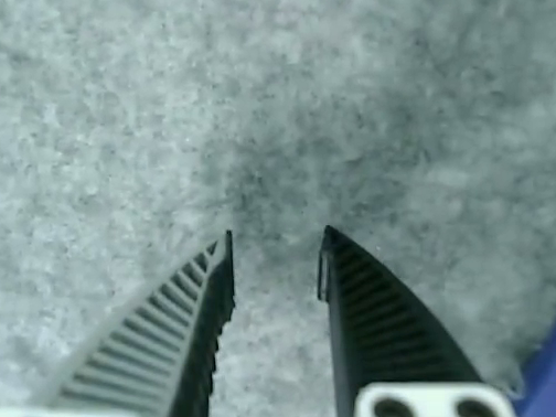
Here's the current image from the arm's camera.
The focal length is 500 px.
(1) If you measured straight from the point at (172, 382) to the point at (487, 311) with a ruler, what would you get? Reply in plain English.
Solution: Somewhere around 3.2 in.
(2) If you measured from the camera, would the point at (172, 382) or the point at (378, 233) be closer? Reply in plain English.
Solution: Pretty sure it's the point at (172, 382).
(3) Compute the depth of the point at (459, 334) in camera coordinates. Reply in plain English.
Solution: About 5.0 in.
